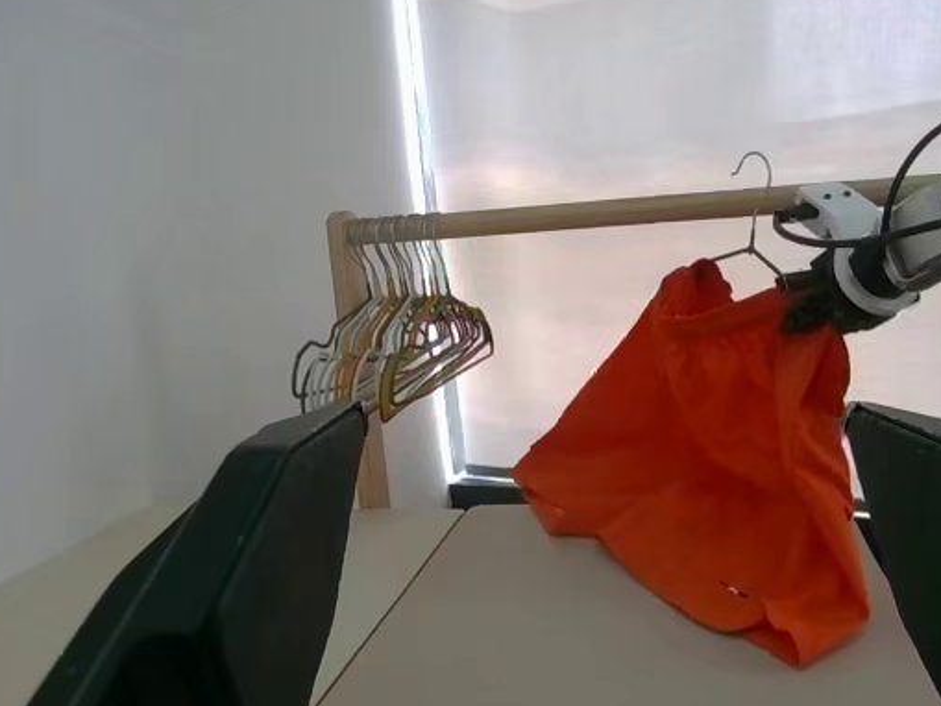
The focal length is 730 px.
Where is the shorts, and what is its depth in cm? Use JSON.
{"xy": [721, 464], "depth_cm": 65.5}
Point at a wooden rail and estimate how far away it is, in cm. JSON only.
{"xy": [592, 217], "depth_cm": 76.4}
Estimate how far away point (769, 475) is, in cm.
62.2
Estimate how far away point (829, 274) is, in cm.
53.3
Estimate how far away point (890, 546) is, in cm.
9.5
